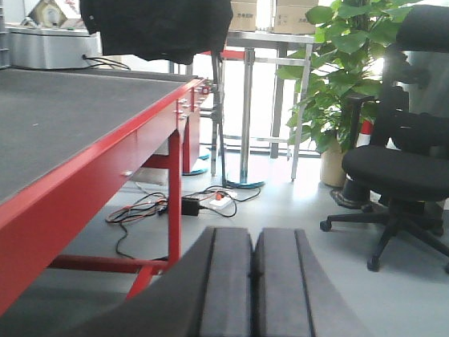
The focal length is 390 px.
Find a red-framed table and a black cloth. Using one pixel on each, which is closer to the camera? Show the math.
Red-framed table: at (70, 115), depth ≈ 84.1 cm
Black cloth: at (155, 26), depth ≈ 149.2 cm
Depths: 84.1 < 149.2
Closer: red-framed table
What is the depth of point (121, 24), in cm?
148.8
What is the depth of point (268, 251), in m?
0.100
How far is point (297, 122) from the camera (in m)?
2.595
